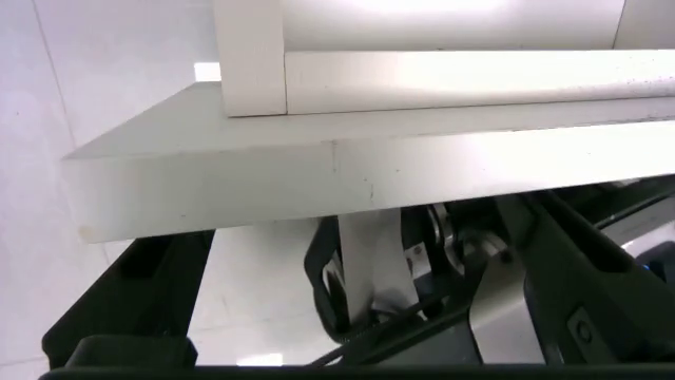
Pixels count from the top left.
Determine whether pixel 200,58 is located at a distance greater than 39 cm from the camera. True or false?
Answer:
true
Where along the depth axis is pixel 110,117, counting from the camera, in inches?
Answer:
Roughly 20.6 in from the viewpoint.
